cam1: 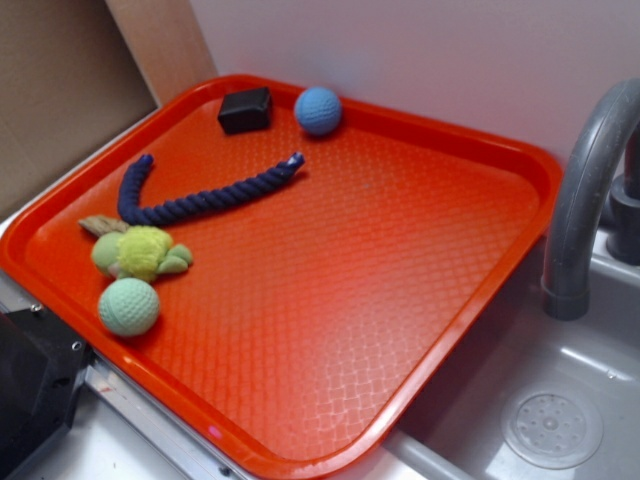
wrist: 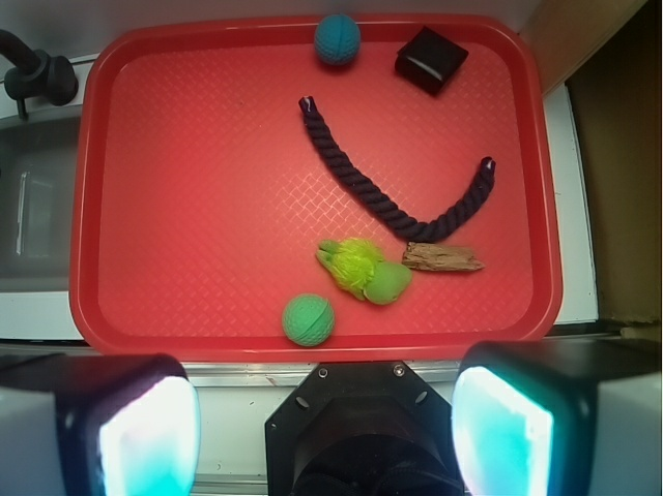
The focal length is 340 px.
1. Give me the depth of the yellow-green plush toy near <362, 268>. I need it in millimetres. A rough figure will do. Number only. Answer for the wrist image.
268
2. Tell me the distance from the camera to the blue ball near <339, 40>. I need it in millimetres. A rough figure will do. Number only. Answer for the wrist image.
296
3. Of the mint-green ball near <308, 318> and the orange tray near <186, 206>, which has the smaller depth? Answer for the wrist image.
mint-green ball
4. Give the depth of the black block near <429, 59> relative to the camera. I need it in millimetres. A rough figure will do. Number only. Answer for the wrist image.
297
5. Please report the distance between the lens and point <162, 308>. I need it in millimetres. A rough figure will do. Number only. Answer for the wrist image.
298
